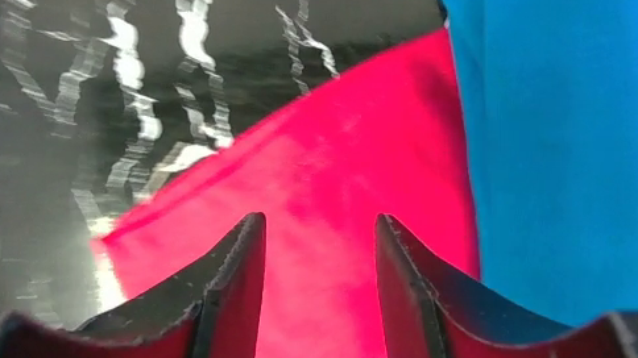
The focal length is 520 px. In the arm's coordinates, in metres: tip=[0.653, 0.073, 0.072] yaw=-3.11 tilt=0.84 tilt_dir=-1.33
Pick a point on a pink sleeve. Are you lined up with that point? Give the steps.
Pink sleeve: at (332, 165)
Where the gripper would land if lowered straight down: (351, 199)
Offset right in the image ≈ -0.007 m
Offset up in the image ≈ 0.013 m
Image right, in the arm's axes = (cos(yaw), sin(yaw)) = (cos(-3.11), sin(-3.11)) = (-1.000, -0.032)
Image up, in the arm's axes = (-sin(yaw), cos(yaw)) = (0.032, -1.000)
Move = offset right * image right + offset up * image up = -0.007 * (-1.000, -0.032) + 0.013 * (0.032, -1.000) = (0.007, -0.013) m
Target = tip + move = (0.653, 0.073) + (0.007, -0.013) = (0.660, 0.060) m
Distance to move = sqrt(0.007^2 + (-0.013)^2) = 0.015 m
Lined up (within 0.02 m)? 0.015 < 0.02, so yes
